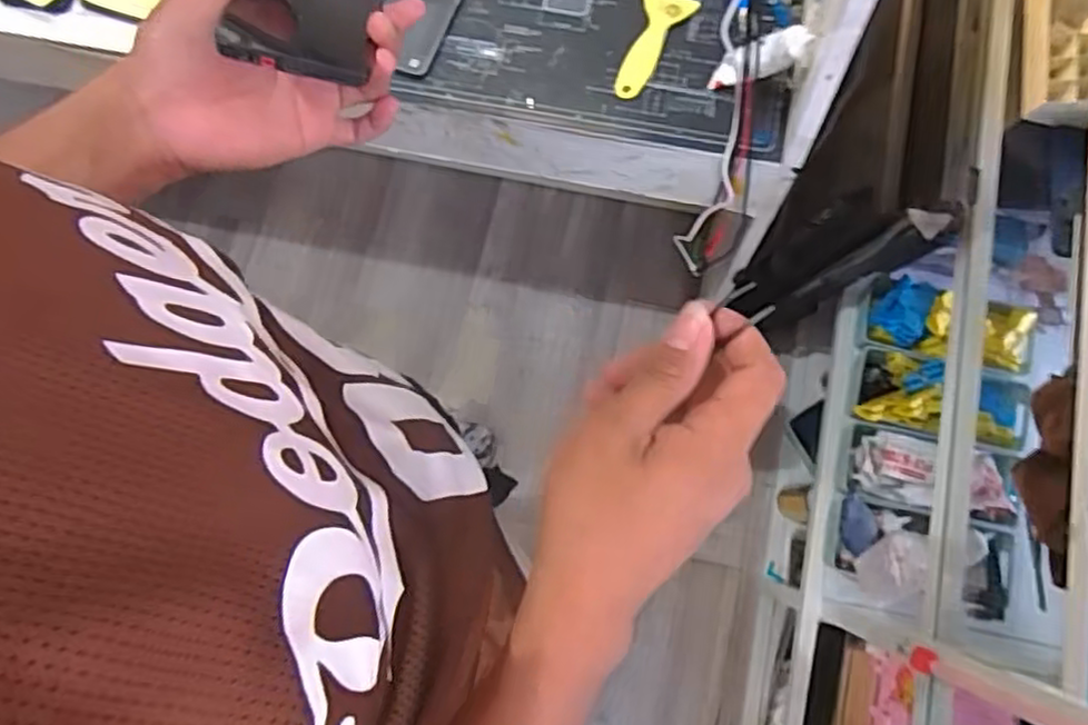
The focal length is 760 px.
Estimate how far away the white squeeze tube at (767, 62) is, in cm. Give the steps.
Endpoints: (710, 77), (812, 39)
Actual size ≈ 10.1 cm
Apparent size = √((812 − 710)² + (77 − 39)²) = 109 px
Depth = focal length × actual size / apparent size = 760 × 10.1 / 109 = 70.4 cm
